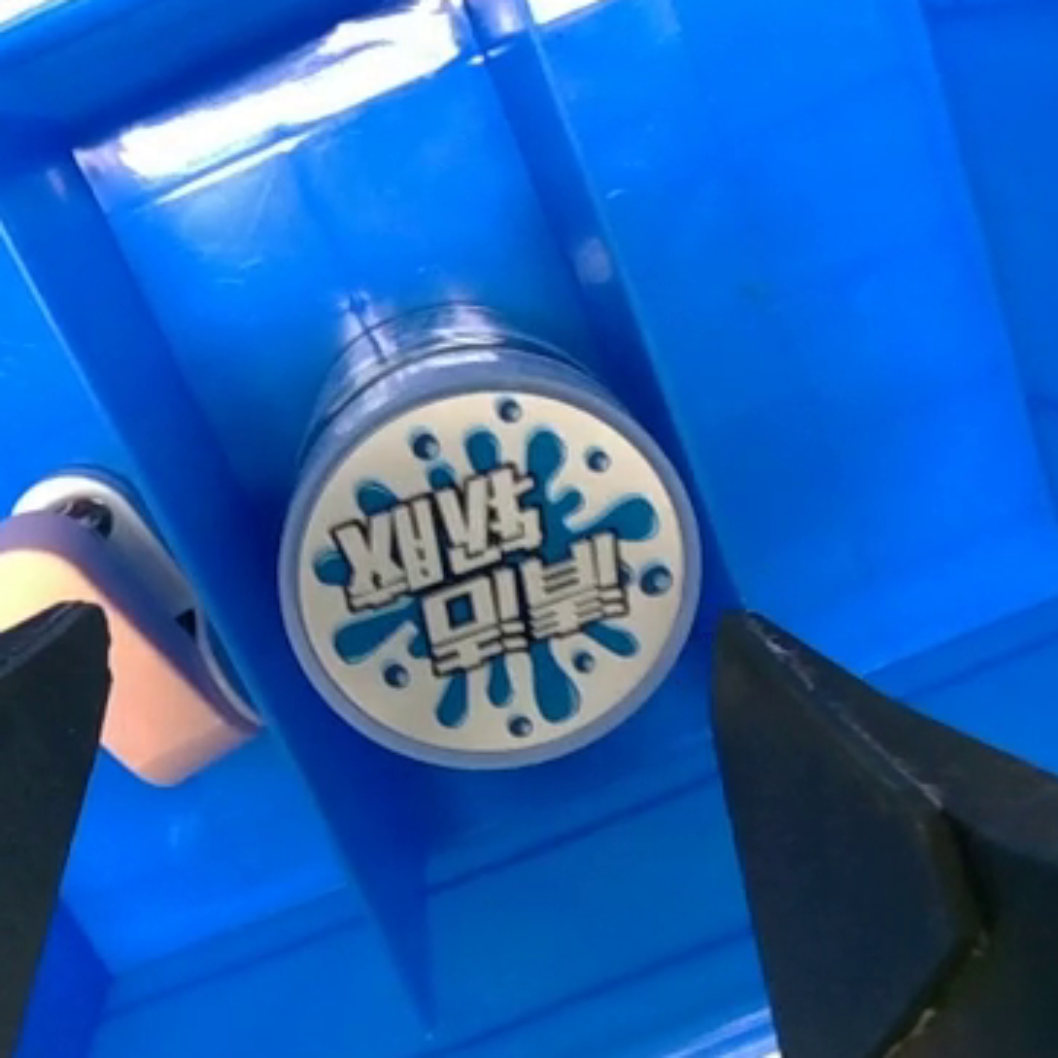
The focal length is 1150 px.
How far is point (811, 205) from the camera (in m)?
0.229
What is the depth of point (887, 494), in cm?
24.8
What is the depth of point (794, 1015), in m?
0.113
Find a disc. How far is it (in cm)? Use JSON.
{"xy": [488, 561], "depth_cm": 17.2}
